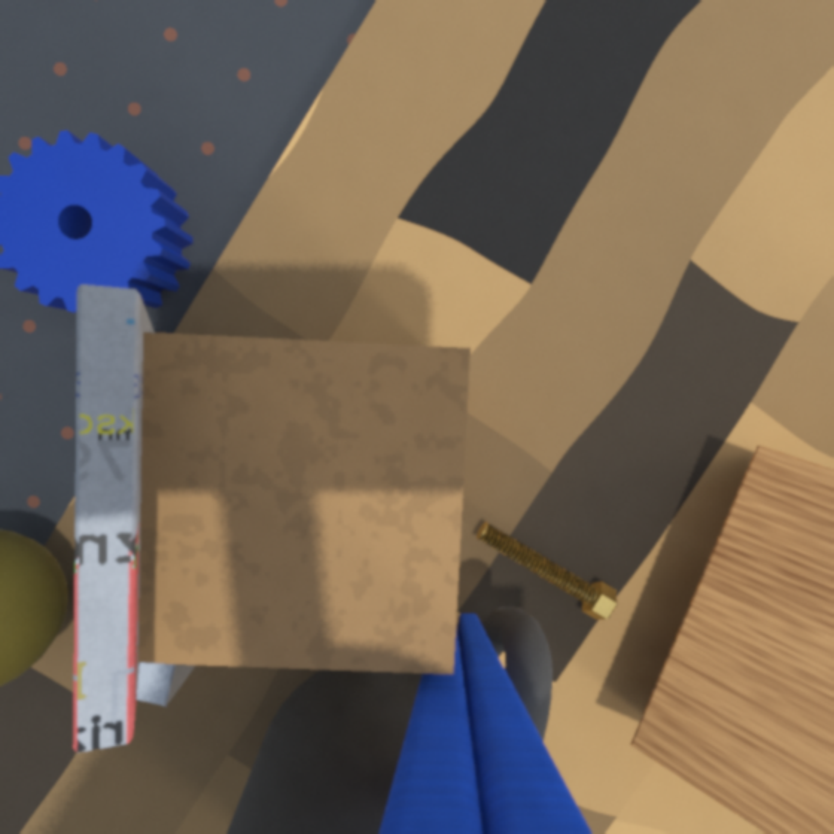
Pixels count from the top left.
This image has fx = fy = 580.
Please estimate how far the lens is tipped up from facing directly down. 4 degrees
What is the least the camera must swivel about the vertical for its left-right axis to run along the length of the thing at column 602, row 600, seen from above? 31 degrees
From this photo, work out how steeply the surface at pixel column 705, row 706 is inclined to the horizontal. 34 degrees
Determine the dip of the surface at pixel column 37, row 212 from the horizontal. 0 degrees
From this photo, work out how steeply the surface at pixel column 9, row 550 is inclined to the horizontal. 82 degrees
